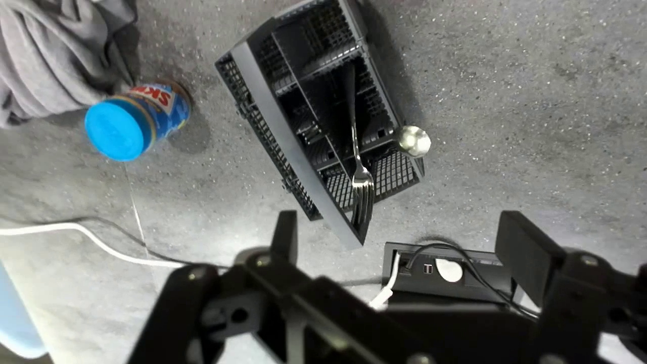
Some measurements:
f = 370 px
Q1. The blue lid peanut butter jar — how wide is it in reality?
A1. 0.068 m

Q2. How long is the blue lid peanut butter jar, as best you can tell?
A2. 0.139 m

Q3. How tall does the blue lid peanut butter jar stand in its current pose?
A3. 0.137 m

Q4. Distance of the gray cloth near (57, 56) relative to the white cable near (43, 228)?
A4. 0.409 m

